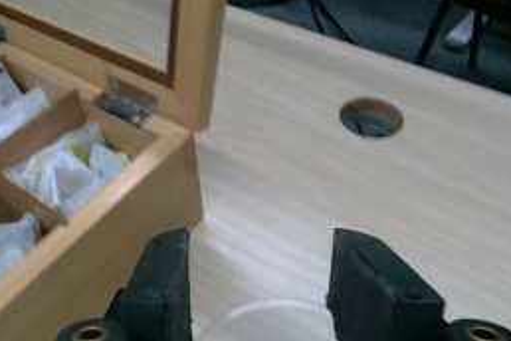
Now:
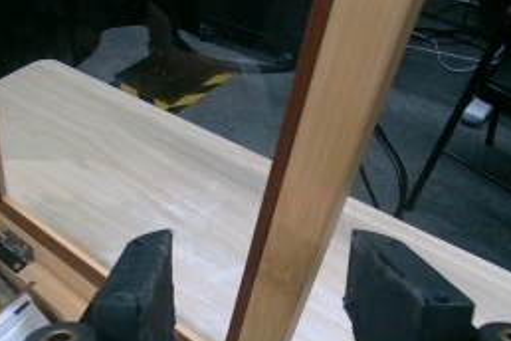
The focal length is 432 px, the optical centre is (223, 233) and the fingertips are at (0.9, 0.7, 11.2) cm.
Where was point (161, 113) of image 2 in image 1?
out of view
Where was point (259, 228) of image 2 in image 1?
out of view
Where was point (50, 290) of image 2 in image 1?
[21, 57]
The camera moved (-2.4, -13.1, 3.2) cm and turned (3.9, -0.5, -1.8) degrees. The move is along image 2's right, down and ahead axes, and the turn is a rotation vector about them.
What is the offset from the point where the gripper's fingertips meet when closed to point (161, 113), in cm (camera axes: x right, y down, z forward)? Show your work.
In image 1: out of view, so can't triangulate
Estimated depth ≈ 16.6 cm
Right of the camera = (x − centre x) × depth / focal length = (161 − 223) × 16.6 / 432 = -2.4 cm
Down from the camera = (y − centre y) × depth / focal length = (113 − 233) × 16.6 / 432 = -4.6 cm
Offset = (right, down, depth) − fingertips = (-2.4, -4.6, 16.6) − (0.9, 0.7, 11.2) = (-3.3, -5.3, 5.4) cm
Between the fingers? no
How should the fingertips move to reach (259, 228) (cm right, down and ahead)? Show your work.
In image 1: out of view, so can't triangulate
Estimated depth ≈ 14.9 cm
Right of the camera = (x − centre x) × depth / focal length = (259 − 223) × 14.9 / 432 = 1.2 cm
Down from the camera = (y − centre y) × depth / focal length = (228 − 233) × 14.9 / 432 = -0.2 cm
Offset = (right, down, depth) − fingertips = (1.2, -0.2, 14.9) − (0.9, 0.7, 11.2) = (0.3, -0.9, 3.7) cm
Between the fingers? no
